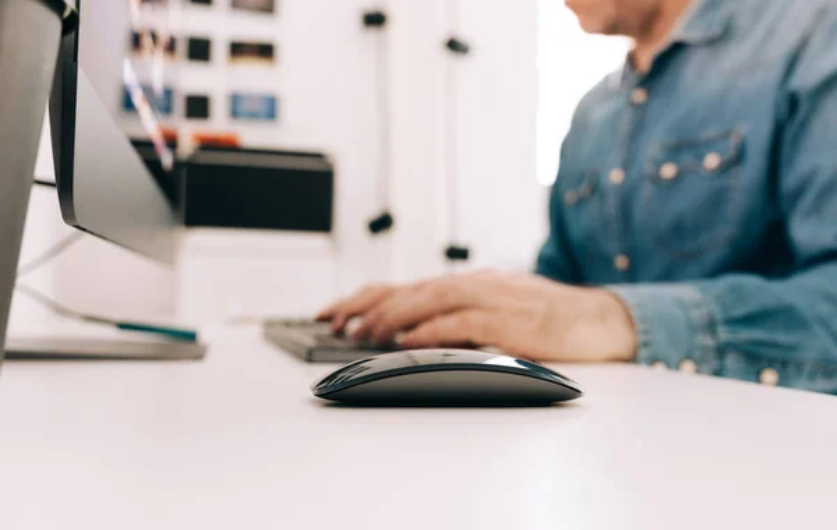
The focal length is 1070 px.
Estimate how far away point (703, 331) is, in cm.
60.3
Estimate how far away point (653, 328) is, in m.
0.600
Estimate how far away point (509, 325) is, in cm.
59.0
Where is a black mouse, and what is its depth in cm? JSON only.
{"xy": [445, 381], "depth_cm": 44.9}
